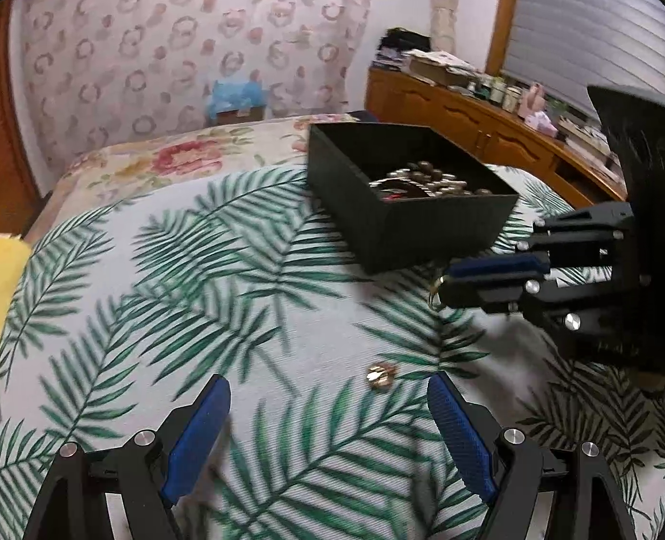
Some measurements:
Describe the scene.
A small gold-colored piece lies on a leaf-print tablecloth, near an open black box with shiny, jewelry-like items inside. Black gripper fingers with blue pads reach in from the bottom, and another dark gripper is at the right. A patterned curtain and a cluttered wooden cabinet are in the background.
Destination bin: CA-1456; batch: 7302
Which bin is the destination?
CA-1456
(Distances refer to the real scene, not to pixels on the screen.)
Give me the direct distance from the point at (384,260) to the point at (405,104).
Approximately 192 centimeters.
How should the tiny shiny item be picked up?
Gently, with a precise pinch
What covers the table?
A white cloth with green fern leaves
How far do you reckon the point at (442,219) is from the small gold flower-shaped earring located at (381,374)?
About 10 centimeters, straight-line.
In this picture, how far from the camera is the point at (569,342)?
It's roughly 9 centimeters from the lens.
